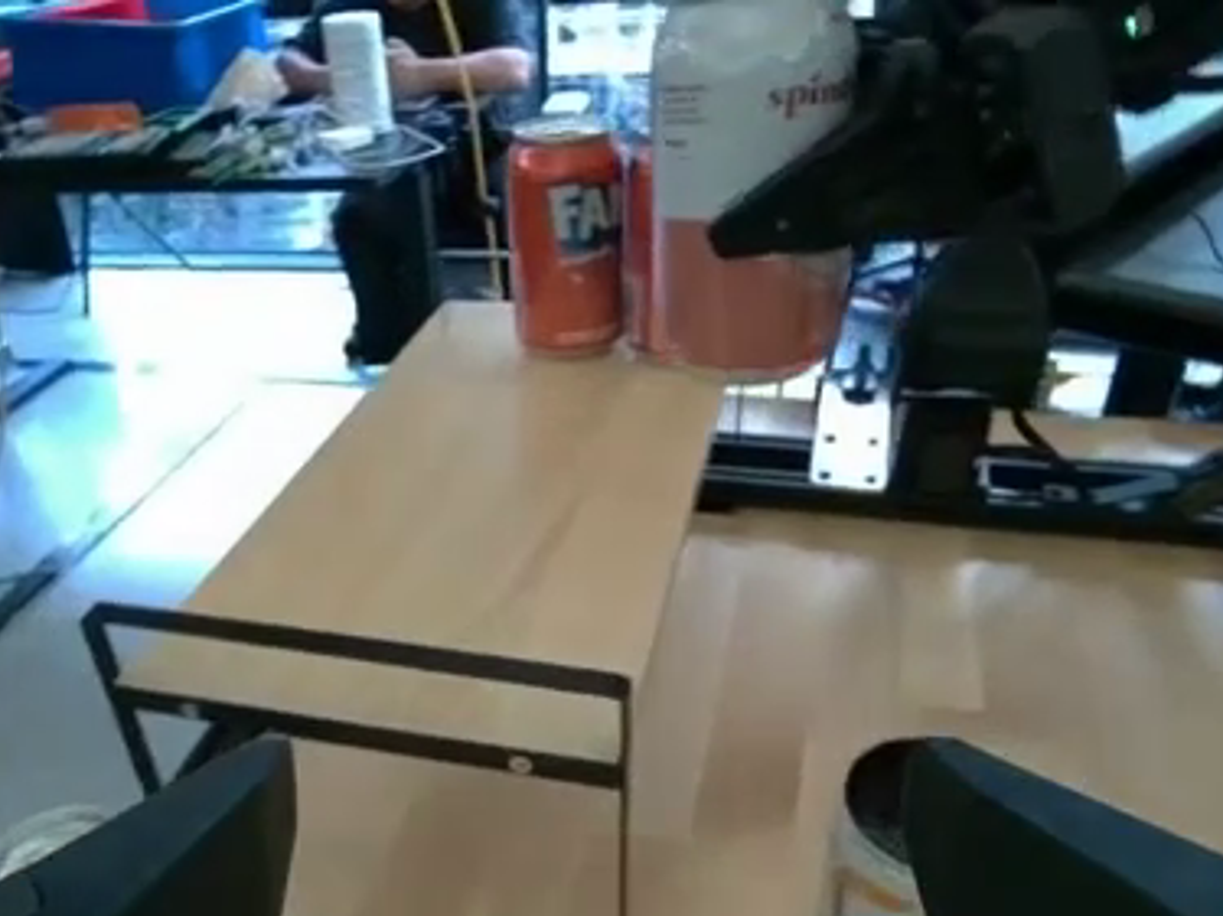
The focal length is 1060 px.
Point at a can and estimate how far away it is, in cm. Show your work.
Position in the image: (565, 161)
Opposite edges: (565, 118), (565, 353)
Span in the image = 353 - 118 = 235 px
Real span: about 12.4 cm
Depth = focal length * real span / span in the image = 1060 * 12.4 / 235 = 55.9 cm
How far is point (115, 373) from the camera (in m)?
3.180
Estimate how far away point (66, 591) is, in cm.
224.0
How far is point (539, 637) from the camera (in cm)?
40.6
